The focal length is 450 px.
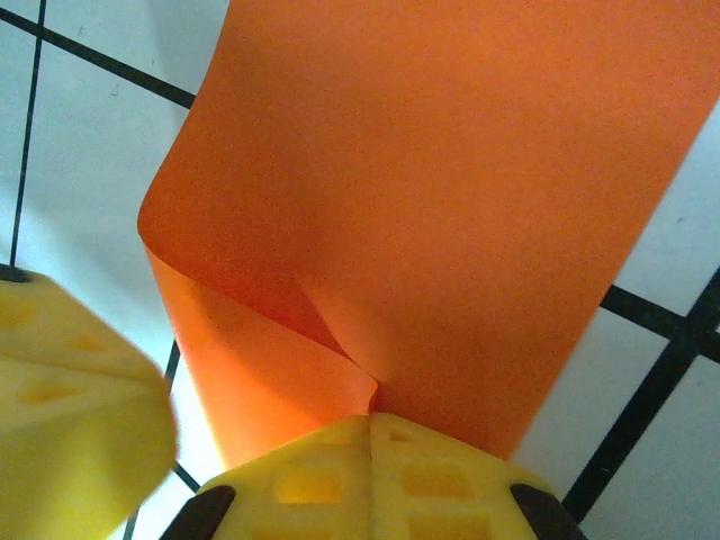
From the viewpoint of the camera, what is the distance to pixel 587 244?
70 millimetres

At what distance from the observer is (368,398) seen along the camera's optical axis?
0.094 metres

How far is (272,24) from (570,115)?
67 millimetres

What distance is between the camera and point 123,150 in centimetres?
13.1

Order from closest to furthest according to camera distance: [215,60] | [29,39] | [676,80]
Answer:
[676,80], [215,60], [29,39]

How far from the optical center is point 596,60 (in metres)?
0.067

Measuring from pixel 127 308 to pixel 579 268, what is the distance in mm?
127

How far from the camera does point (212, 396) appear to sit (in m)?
0.119

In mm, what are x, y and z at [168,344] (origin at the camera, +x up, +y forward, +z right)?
(-20, 128, -56)

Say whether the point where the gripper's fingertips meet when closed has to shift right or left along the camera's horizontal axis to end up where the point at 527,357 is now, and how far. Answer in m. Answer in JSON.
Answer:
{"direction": "right", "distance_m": 0.027}

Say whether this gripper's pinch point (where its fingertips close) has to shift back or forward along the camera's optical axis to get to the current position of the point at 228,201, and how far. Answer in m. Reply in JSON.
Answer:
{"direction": "forward", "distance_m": 0.017}

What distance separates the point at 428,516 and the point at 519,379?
1.22 inches

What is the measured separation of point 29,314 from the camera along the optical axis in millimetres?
70

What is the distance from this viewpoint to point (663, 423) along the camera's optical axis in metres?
0.067

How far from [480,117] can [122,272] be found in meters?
0.116

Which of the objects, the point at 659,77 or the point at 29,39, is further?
the point at 29,39

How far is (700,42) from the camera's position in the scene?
61 millimetres

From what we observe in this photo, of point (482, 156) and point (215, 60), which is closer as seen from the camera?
point (482, 156)

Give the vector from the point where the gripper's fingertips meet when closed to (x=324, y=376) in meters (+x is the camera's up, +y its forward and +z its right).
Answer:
(0.012, 0.006, -0.010)

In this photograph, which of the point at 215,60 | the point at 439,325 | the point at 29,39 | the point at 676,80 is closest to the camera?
the point at 676,80

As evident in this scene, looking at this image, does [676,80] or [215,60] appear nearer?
[676,80]

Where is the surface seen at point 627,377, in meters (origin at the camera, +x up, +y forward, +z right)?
(-0.016, 0.069, 0.042)

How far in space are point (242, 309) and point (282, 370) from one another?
19 mm

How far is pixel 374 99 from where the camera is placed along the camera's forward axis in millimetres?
87

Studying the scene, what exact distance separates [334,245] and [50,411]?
58mm

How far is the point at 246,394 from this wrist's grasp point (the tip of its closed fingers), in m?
0.036

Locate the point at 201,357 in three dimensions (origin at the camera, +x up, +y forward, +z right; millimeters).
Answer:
(-22, 119, -42)
